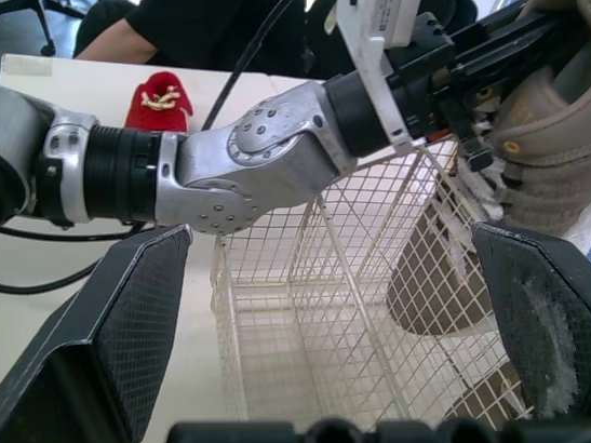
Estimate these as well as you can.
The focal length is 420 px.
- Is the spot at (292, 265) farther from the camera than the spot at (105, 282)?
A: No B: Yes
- B
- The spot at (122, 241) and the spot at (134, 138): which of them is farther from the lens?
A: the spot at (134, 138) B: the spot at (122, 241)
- A
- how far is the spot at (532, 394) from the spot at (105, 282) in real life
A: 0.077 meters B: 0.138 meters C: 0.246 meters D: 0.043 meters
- A
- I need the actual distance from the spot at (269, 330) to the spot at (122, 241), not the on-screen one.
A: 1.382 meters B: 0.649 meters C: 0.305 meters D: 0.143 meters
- C
